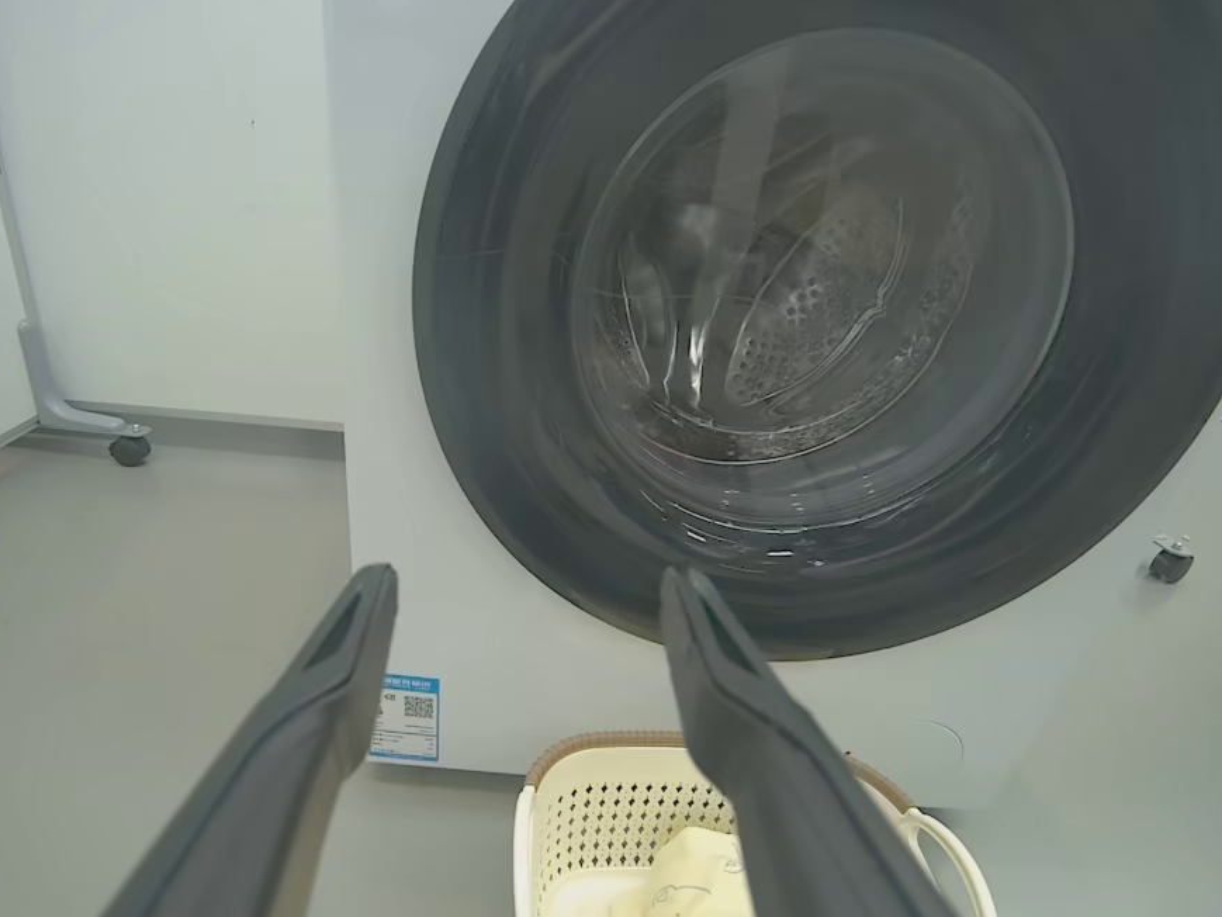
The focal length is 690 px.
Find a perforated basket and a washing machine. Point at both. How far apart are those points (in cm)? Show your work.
Perforated basket: pixel (616, 791), depth ~ 52.9 cm
Washing machine: pixel (810, 256), depth ~ 42.5 cm
Offset across the image ~ 39.2 cm
Depth offset = 52.9 - 42.5 = 10.4 cm
Total distance = sqrt(offset across the image**2 + depth offset**2) = sqrt(39.2**2 + 10.4**2) = 40.6 cm
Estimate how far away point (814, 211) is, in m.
0.407
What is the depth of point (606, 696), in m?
0.558
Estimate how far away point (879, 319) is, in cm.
44.5
